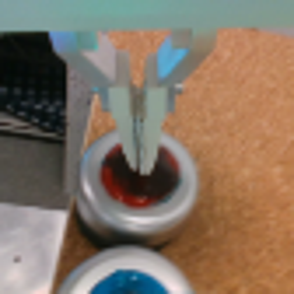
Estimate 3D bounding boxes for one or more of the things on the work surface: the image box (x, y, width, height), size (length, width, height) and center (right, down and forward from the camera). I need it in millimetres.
1. silver metal container: [77, 133, 123, 112], [65, 59, 40], [-6, 29, 212] mm

